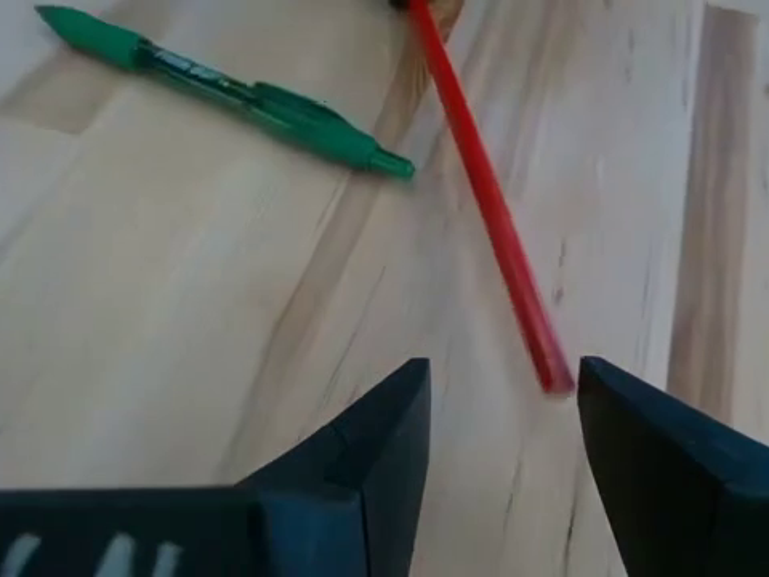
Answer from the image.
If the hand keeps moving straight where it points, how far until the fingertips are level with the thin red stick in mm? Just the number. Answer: 26
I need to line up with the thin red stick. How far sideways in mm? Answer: right: 7
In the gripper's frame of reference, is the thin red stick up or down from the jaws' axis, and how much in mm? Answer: up: 3
